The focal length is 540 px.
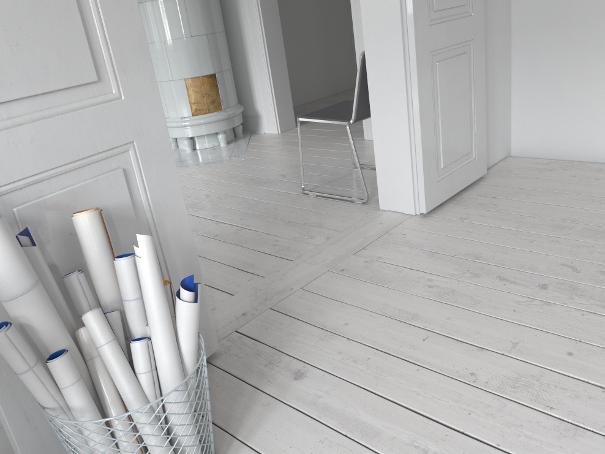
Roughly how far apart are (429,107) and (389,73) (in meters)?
0.25

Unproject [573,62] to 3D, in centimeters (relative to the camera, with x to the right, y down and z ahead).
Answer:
(151, -92, 301)

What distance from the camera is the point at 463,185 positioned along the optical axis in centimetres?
290

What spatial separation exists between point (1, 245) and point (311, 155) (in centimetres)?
317

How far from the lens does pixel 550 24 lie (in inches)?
119

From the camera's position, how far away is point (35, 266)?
121cm

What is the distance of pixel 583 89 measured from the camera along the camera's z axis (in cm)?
303

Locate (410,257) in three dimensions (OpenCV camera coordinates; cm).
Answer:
(46, 13, 231)

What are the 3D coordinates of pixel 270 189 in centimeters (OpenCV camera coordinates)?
(-21, -24, 347)

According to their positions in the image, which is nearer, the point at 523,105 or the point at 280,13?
the point at 523,105

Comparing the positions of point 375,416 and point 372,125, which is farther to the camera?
point 372,125

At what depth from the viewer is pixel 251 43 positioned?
15.7ft

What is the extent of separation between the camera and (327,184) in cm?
340

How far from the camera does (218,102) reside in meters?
4.69

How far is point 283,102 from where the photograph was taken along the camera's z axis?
16.3 feet

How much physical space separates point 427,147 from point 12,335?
6.53 feet

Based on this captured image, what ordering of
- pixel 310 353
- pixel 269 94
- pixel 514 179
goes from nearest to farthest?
pixel 310 353, pixel 514 179, pixel 269 94

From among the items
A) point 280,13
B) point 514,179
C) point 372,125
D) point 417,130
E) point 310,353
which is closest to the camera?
point 310,353

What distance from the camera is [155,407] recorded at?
4.10 feet

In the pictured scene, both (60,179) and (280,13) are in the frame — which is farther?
(280,13)

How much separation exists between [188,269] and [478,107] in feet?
6.34

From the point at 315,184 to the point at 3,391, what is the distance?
2.41 meters

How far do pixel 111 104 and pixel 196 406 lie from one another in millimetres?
889
